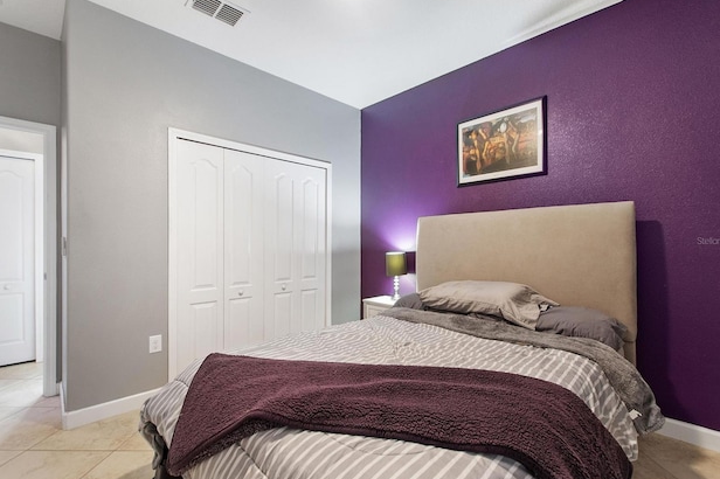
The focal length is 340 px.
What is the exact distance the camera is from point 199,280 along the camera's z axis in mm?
2766

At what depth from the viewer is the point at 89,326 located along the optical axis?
2.26 m

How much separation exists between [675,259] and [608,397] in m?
1.18

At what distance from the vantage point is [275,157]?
3265 millimetres

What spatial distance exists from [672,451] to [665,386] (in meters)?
0.36

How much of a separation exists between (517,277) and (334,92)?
8.55ft

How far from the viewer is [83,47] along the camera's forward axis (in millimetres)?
2258

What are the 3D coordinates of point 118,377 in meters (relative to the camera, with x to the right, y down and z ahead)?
(-1.68, 0.97, 2.37)

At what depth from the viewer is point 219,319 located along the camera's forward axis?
2867mm

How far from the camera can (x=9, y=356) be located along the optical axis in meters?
3.41

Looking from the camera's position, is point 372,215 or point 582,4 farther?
point 372,215

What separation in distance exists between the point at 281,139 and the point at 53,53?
5.88 ft

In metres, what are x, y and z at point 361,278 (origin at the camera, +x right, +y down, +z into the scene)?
(0.02, 0.47, 4.03)

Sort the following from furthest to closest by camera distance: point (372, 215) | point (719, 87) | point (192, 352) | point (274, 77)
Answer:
point (372, 215), point (274, 77), point (192, 352), point (719, 87)

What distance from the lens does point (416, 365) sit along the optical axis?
4.59 ft

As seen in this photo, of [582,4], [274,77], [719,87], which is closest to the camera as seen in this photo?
[719,87]

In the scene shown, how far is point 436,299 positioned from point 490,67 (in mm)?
2025

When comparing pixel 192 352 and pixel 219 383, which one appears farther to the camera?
pixel 192 352

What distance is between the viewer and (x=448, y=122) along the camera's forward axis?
315 centimetres

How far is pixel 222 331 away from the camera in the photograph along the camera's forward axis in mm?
2891

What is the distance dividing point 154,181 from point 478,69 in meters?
2.80

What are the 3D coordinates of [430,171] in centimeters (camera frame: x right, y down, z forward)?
(70, -67, 330)

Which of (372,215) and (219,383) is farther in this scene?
(372,215)
